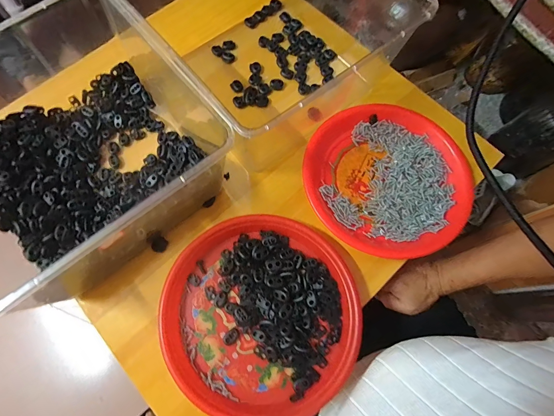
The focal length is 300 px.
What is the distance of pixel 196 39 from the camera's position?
51.9 cm

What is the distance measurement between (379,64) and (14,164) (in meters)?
0.561

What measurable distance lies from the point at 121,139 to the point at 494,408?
510 mm

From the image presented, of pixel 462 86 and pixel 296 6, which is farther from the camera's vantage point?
pixel 462 86

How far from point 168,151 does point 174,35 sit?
22.3 cm

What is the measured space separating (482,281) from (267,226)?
295 mm

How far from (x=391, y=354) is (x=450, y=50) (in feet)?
3.653

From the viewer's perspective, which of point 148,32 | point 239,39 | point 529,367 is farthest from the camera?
point 239,39

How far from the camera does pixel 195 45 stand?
1.679 ft

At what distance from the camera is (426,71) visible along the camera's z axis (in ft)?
3.973

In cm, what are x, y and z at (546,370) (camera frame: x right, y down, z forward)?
(17.1, 10.4, 20.3)

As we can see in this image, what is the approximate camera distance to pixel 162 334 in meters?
0.348

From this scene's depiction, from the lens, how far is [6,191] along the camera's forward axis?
1.221 feet

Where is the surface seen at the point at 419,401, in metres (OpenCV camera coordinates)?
(0.113, 0.153, 0.246)

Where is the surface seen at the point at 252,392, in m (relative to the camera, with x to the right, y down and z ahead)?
(-0.030, 0.220, 0.357)

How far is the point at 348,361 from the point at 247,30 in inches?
21.51

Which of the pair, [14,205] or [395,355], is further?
[14,205]

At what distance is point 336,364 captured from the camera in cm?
37.1

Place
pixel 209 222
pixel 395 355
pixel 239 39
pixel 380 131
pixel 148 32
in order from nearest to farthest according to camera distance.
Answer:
1. pixel 395 355
2. pixel 148 32
3. pixel 209 222
4. pixel 380 131
5. pixel 239 39

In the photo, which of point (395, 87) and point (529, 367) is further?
point (395, 87)

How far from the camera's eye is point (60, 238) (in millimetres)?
367

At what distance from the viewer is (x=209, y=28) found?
53.5 centimetres

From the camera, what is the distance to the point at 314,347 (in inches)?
14.81
